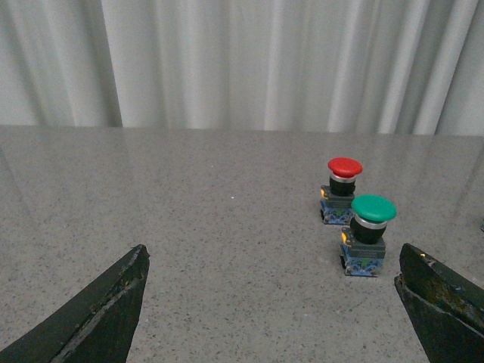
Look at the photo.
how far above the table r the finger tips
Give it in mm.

around 151 mm

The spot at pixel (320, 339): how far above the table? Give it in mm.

around 0 mm

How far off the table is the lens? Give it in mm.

around 219 mm

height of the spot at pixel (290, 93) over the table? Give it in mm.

around 77 mm

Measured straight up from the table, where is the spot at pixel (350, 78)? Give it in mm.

around 112 mm

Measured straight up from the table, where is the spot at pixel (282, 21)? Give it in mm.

around 211 mm

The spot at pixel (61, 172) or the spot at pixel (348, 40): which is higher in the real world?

the spot at pixel (348, 40)

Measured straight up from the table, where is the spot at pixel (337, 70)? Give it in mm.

around 126 mm

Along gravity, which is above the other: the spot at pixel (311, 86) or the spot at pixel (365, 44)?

the spot at pixel (365, 44)

